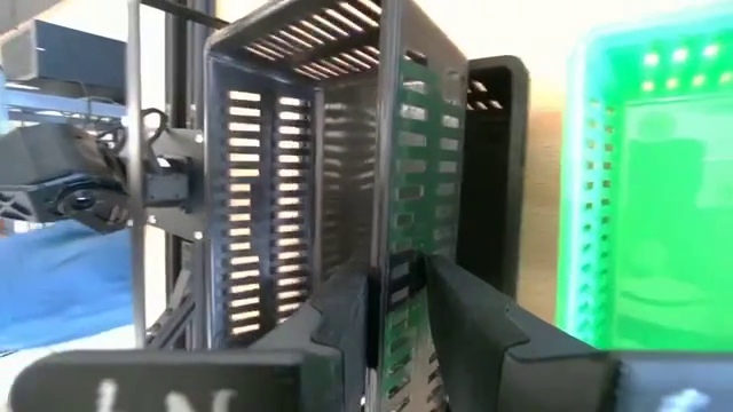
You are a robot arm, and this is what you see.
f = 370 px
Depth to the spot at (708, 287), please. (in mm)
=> 168
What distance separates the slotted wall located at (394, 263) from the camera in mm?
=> 92
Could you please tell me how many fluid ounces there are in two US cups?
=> 16 US fluid ounces
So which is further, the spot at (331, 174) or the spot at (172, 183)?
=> spot at (172, 183)
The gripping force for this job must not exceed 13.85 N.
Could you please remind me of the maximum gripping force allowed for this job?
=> The maximum gripping force allowed is 13.85 N.
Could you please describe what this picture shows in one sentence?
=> A black gripper is positioned around the edge of a dark slotted plastic basket, with a bright green basket to the right and some mechanical equipment to the left.
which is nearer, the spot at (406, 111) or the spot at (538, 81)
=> spot at (406, 111)
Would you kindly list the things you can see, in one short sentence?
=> I can see dark slotted baskets, a green basket, black gripper fingers, some grey and black equipment and a blue item.
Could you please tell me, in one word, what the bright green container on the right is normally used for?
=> Storage
